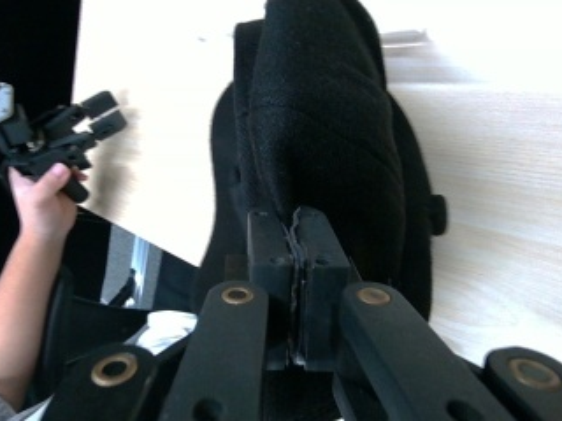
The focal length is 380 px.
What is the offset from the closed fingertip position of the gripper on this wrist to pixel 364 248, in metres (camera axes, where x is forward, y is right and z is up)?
(0.037, 0.032, -0.006)

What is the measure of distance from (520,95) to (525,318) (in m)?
0.129

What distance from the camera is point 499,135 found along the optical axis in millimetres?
236

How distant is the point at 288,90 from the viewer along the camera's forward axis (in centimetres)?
12.5

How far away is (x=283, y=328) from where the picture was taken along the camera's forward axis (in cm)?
8.4

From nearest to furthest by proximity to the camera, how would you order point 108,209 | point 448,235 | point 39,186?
1. point 448,235
2. point 39,186
3. point 108,209

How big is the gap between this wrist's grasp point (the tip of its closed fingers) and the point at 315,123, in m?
0.040

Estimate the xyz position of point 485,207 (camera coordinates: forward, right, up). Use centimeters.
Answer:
(24.2, 12.4, 0.2)

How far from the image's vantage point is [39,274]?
45.1cm

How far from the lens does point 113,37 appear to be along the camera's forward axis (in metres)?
0.504

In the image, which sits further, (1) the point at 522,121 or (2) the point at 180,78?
(2) the point at 180,78

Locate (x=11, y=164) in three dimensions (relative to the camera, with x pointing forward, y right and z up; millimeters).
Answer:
(392, -295, 51)

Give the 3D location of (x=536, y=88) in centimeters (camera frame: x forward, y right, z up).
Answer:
(22.5, 14.3, 6.8)

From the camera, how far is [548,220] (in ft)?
0.735

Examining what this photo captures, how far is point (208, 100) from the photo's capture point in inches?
15.30

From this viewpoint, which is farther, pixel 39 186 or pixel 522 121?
pixel 39 186

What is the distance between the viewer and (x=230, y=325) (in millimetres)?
64

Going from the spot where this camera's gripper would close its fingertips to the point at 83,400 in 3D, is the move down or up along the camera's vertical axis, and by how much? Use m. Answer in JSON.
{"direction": "down", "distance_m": 0.017}

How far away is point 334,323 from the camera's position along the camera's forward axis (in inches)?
3.23

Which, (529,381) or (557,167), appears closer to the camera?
(529,381)

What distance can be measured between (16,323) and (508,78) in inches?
21.83

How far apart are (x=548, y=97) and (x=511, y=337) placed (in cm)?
13.9

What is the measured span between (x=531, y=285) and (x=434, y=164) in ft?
0.295

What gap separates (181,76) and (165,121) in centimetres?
5.5

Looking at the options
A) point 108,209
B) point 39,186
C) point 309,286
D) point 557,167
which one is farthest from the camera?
point 108,209

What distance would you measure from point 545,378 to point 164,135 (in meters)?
0.432

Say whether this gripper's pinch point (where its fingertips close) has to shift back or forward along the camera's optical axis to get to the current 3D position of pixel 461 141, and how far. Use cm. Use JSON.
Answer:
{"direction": "forward", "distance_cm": 13.7}
